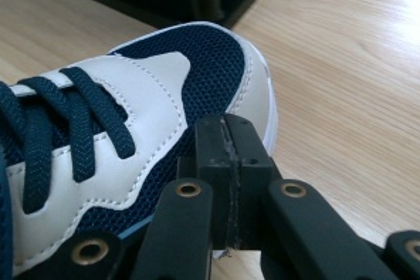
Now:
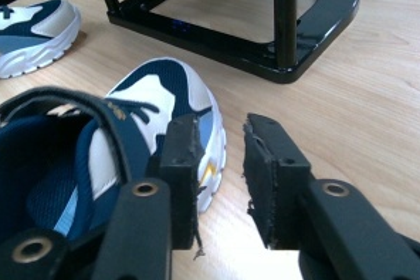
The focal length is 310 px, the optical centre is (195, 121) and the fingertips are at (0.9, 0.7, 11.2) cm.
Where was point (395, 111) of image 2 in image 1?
[346, 88]
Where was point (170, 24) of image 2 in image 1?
out of view
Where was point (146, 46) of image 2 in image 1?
out of view
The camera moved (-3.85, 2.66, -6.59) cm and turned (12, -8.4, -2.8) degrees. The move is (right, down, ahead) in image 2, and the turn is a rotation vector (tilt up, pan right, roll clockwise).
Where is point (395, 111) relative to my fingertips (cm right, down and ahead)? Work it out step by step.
Match in image 1: (346, 88)
Lens distortion: small
With the camera's turn undone = (346, 88) rotated by (-12, 8.4, 2.8) degrees = (407, 163)
Disparity in y = 163 - 111 = 52 px
Pixels from centre = 163 - 121 = 42 px
Depth = (focal length · move down - pixels from centre · move ahead) / disparity = (310 · 2.66 - 42 · (-6.59)) / 52 = (824.6 - (-276.78)) / 52 = 1101.38 / 52 = 21.2 cm
Right of the camera = (x - centre x) · depth / focal length = (395 - 195) · 21.2 / 310 = 13.7 cm
Down from the camera = (y - centre y) · depth / focal length = (111 - 121) · 21.2 / 310 = -0.7 cm
From the fingertips = (right, down, depth) - fingertips = (13.7, -0.7, 21.2) - (0.9, 0.7, 11.2) = (12.8, -1.4, 10.0) cm
If I closed now, would that point be between the fingertips? no
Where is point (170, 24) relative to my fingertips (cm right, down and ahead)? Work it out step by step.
Match in image 1: out of view, so can't triangulate
Estimated depth ≈ 34.1 cm
Right of the camera = (x - centre x) · depth / focal length = (170 - 195) · 34.1 / 310 = -2.8 cm
Down from the camera = (y - centre y) · depth / focal length = (24 - 121) · 34.1 / 310 = -10.7 cm
From the fingertips = (right, down, depth) - fingertips = (-2.8, -10.7, 34.1) - (0.9, 0.7, 11.2) = (-3.7, -11.4, 22.9) cm
If I closed now, would that point be between the fingertips? no
